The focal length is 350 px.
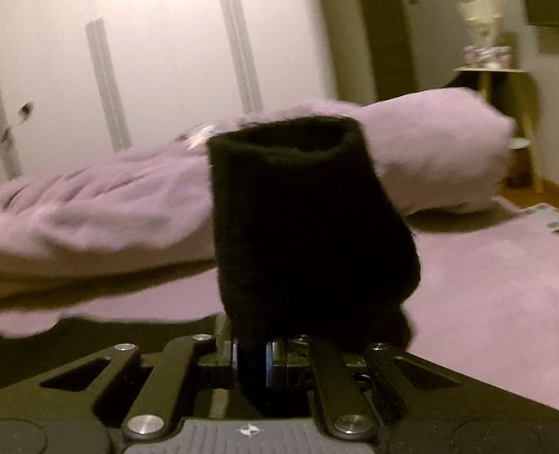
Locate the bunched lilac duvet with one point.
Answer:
[66, 222]

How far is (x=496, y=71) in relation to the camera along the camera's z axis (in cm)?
158.0

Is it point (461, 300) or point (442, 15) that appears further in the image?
point (442, 15)

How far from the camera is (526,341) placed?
0.257 m

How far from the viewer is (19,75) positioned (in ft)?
5.163

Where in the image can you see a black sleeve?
(305,231)

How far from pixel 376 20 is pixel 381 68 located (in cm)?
51.6

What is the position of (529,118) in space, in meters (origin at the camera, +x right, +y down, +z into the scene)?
(1.504, -0.651, 1.635)

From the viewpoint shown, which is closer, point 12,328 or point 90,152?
point 12,328

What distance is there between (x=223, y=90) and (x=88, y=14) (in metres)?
0.972

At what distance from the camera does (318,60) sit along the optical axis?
1.921m

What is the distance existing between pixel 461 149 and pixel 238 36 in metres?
1.750

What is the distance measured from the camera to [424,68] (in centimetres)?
263.3

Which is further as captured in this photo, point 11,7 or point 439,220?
point 11,7

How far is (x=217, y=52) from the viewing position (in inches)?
71.24

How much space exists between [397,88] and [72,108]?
286.5 cm

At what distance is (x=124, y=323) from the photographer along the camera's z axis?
38.7 cm

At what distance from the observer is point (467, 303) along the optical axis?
0.327 metres

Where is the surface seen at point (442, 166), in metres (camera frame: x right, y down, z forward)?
(0.221, -0.082, 0.433)
